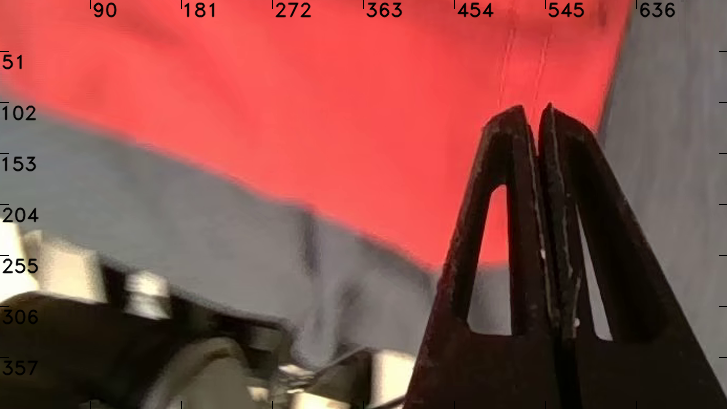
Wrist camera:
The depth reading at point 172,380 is 19.8 in.
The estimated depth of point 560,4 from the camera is 4.9 in.
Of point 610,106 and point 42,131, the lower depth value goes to point 610,106.
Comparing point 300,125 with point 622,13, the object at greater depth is point 300,125.
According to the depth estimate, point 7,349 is 20.7 in from the camera.
